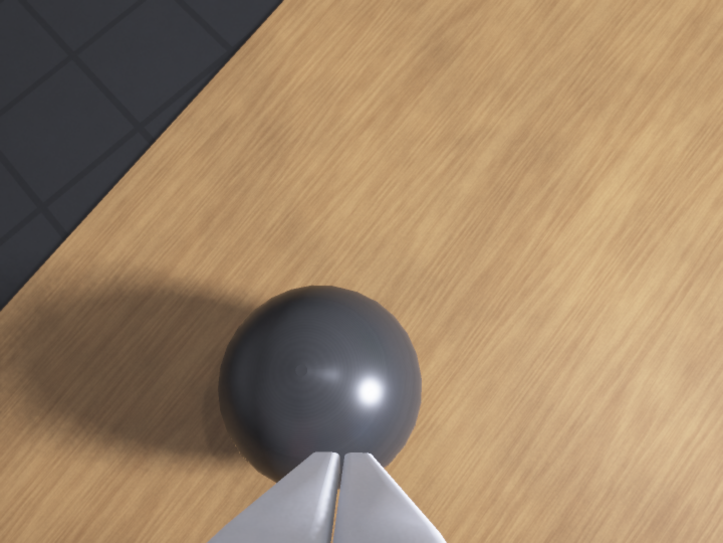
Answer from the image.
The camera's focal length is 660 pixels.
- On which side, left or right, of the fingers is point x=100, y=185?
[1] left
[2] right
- 1
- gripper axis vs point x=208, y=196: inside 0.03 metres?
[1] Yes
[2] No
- 2
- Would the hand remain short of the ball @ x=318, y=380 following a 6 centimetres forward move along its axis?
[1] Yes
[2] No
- 2
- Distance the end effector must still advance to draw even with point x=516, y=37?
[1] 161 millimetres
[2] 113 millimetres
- 1
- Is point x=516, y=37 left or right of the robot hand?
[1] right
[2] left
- 1
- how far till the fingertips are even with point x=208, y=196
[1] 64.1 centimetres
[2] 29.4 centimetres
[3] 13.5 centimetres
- 3
